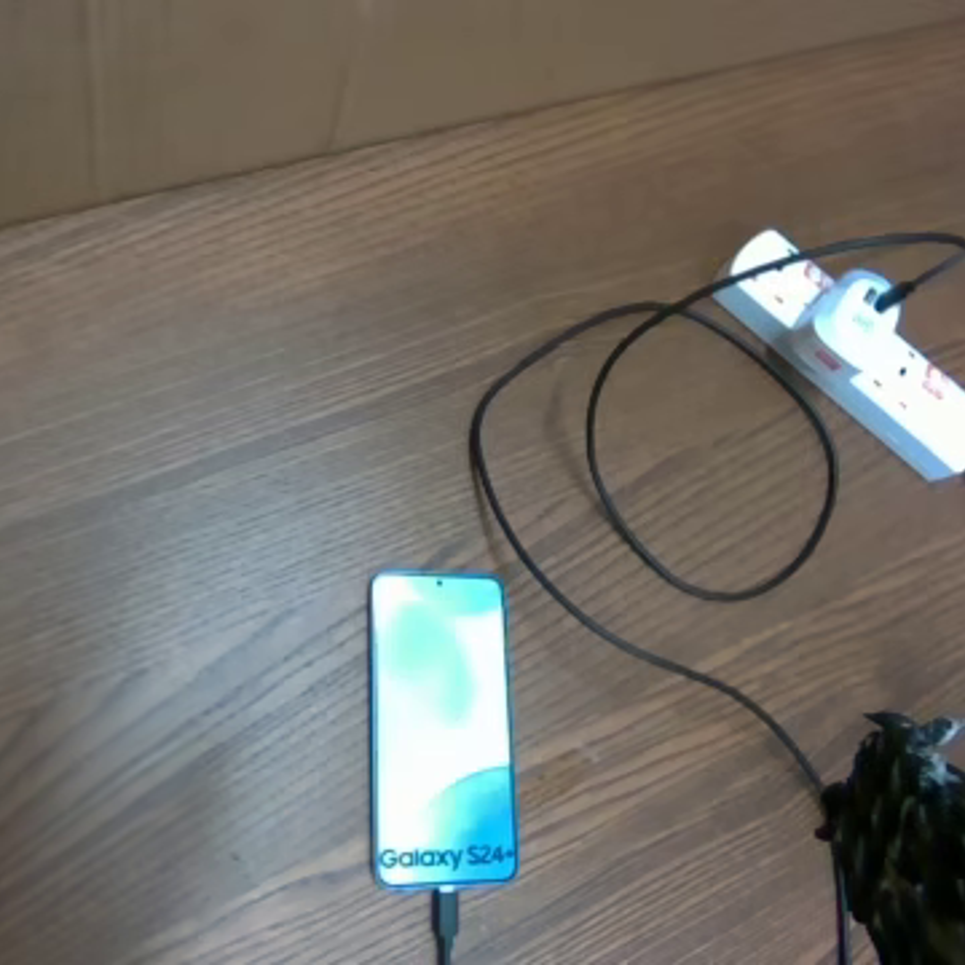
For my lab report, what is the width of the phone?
0.074 m
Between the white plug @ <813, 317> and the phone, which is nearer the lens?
the phone
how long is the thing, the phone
0.156 m
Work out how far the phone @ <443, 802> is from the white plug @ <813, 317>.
0.374 m
